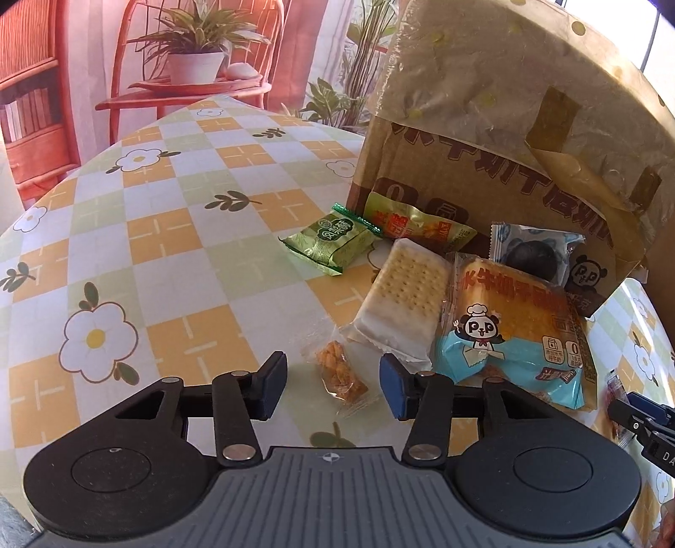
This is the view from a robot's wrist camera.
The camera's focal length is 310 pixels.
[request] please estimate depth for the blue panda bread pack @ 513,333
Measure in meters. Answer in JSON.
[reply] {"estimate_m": 0.17}
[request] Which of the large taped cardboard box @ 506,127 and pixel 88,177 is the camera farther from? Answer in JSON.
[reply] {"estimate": "pixel 88,177"}
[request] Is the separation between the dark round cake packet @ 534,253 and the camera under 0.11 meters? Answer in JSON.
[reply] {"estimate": false}
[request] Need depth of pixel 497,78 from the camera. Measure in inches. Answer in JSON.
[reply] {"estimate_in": 6}
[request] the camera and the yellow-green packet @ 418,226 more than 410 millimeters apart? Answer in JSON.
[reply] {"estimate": false}
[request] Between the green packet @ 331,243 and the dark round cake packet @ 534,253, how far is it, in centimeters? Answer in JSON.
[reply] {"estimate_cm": 16}
